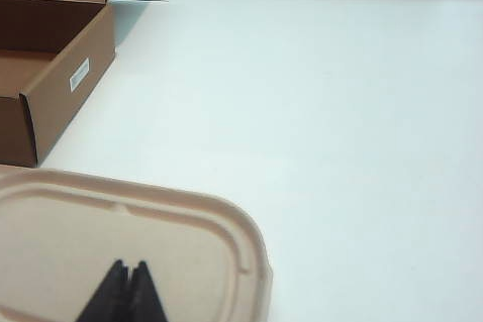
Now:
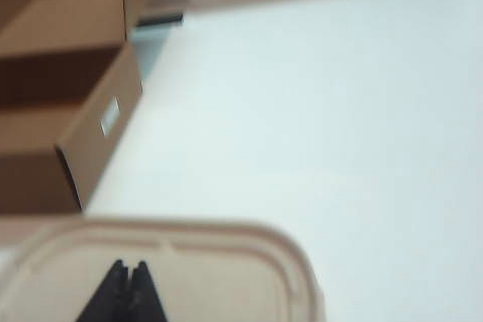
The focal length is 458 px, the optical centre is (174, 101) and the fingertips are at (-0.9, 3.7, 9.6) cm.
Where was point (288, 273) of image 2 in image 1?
[240, 248]
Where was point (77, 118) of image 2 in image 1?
[45, 71]
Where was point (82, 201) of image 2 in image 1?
[39, 154]
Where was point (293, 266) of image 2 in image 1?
[245, 242]
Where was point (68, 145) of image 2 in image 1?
[33, 97]
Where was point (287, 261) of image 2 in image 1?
[240, 237]
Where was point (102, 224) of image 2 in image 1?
[58, 179]
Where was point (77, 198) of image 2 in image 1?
[35, 150]
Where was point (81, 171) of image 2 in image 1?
[43, 124]
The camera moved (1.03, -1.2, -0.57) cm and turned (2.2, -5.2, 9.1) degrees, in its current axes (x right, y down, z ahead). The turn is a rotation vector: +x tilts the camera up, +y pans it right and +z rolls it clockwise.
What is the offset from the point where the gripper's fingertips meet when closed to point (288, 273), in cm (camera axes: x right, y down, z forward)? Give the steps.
In image 1: (240, 248)
Lens distortion: small
With the camera's turn undone = (240, 248) rotated by (-2.2, 5.2, -9.1) degrees = (309, 255)
Shift in x = 309 - 288 = 21 px
Pixels from centre = 309 - 174 = 135 px
Depth = (focal length * move right - pixels from centre * move ahead) / shift = (458 * 1.03 - 135 * (-0.57)) / 21 = (471.74 - (-76.95)) / 21 = 548.69 / 21 = 26.1 cm
Right of the camera = (x - centre x) * depth / focal length = (288 - 174) * 26.1 / 458 = 6.5 cm
Down from the camera = (y - centre y) * depth / focal length = (273 - 101) * 26.1 / 458 = 9.8 cm
From the fingertips = (right, down, depth) - fingertips = (6.5, 9.8, 26.1) - (-0.9, 3.7, 9.6) = (7.4, 6.1, 16.5) cm
If I closed now, would that point be between the fingertips? no
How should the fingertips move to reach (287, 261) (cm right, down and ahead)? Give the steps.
In image 1: (240, 237)
Lens distortion: small
With the camera's turn undone = (240, 237) rotated by (-2.2, 5.2, -9.1) degrees = (307, 243)
Shift in x = 307 - 287 = 20 px
Pixels from centre = 307 - 174 = 133 px
Depth = (focal length * move right - pixels from centre * move ahead) / shift = (458 * 1.03 - 133 * (-0.57)) / 20 = (471.74 - (-75.81)) / 20 = 547.55 / 20 = 27.4 cm
Right of the camera = (x - centre x) * depth / focal length = (287 - 174) * 27.4 / 458 = 6.8 cm
Down from the camera = (y - centre y) * depth / focal length = (261 - 101) * 27.4 / 458 = 9.6 cm
From the fingertips = (right, down, depth) - fingertips = (6.8, 9.6, 27.4) - (-0.9, 3.7, 9.6) = (7.7, 5.9, 17.8) cm
If I closed now, would that point be between the fingertips? no
